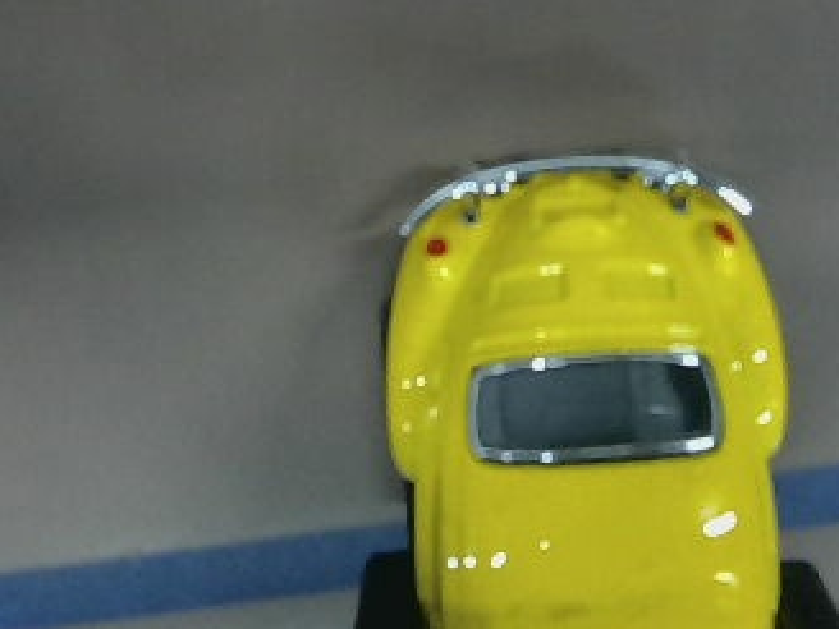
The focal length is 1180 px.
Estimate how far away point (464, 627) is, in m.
0.129
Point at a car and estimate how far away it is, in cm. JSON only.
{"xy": [587, 397], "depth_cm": 13.3}
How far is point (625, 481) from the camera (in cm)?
13.0
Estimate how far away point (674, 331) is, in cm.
13.5
